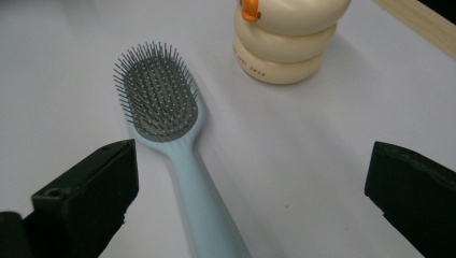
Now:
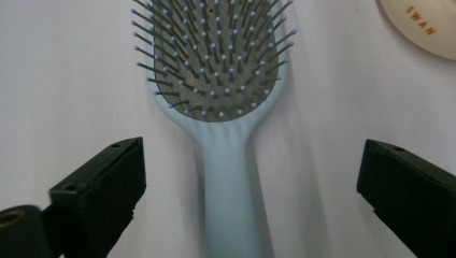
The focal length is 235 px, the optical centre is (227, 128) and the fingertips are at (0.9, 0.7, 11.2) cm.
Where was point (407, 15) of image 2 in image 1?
[251, 70]
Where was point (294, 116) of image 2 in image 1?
[214, 142]
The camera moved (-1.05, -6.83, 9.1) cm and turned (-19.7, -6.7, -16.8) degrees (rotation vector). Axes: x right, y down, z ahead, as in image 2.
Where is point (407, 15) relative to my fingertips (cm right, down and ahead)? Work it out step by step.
Match in image 1: (251, 70)
Lens distortion: small
Without the rotation = (251, 70) rotated by (19.7, 6.7, 16.8) degrees = (317, -13)
Parallax in x = 317 − 407 = -90 px
Pixels from centre = 317 − 227 = 90 px
Depth = (focal length × move right − pixels from centre × move ahead) ÷ parallax = (235 × (-1.05) − 90 × 9.1) ÷ (-90) = (-246.75 − 819) ÷ (-90) = -1065.75 ÷ (-90) = 11.8 cm
Right of the camera = (x − centre x) × depth ÷ focal length = (407 − 227) × 11.8 ÷ 235 = 9.0 cm
Down from the camera = (y − centre y) × depth ÷ focal length = (15 − 128) × 11.8 ÷ 235 = -5.7 cm
From the fingertips = (right, down, depth) − fingertips = (9.0, -5.7, 11.8) − (0.9, 0.7, 11.2) = (8.1, -6.4, 0.6) cm
Between the fingers? no
